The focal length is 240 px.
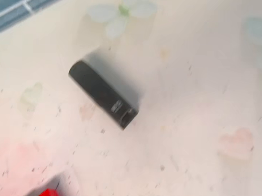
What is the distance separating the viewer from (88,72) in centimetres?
32.4

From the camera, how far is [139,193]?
288mm

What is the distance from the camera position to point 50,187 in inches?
12.74

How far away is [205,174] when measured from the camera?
277mm

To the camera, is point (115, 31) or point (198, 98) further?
point (115, 31)

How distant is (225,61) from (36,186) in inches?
11.68

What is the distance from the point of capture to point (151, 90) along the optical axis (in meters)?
0.333

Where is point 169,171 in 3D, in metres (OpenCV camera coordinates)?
(0.045, 0.081, 0.289)

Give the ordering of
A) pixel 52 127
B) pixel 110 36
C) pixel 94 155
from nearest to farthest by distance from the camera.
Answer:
pixel 94 155 < pixel 52 127 < pixel 110 36

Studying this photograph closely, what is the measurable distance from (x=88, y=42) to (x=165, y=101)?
16.3 cm

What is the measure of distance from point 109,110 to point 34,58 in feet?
0.641

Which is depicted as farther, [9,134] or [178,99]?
[9,134]

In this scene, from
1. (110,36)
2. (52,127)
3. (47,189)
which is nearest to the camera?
(47,189)

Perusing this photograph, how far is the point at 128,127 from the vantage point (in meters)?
0.323

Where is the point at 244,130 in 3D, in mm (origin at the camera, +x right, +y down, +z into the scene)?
(131, 36, 283)

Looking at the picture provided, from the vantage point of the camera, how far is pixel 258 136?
0.277 m

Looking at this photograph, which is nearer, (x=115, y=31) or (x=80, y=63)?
(x=80, y=63)

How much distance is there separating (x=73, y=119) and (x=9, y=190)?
127mm

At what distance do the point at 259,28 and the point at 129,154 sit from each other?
231mm

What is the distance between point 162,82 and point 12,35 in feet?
0.997

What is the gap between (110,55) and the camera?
0.376 meters

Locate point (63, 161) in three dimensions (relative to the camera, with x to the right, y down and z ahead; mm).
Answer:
(-92, 81, 333)

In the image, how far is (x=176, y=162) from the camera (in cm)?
29.1
